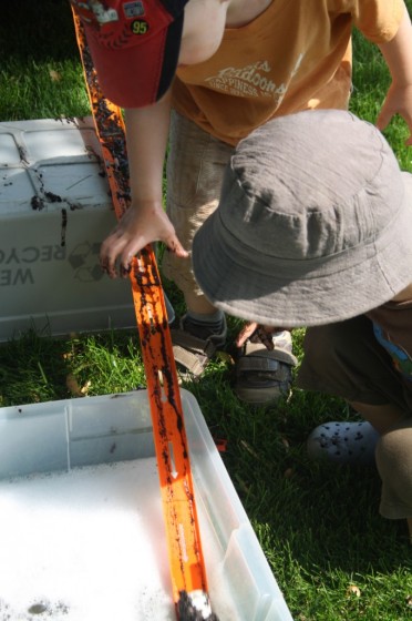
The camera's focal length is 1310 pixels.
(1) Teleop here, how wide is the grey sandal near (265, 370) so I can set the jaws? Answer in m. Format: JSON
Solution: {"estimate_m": 0.083}
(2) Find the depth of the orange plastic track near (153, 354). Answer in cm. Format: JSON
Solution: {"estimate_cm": 163.8}
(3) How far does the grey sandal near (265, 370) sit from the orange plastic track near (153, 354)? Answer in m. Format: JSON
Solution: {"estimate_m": 0.280}
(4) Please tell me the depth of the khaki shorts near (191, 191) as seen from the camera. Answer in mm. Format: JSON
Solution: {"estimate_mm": 1826}
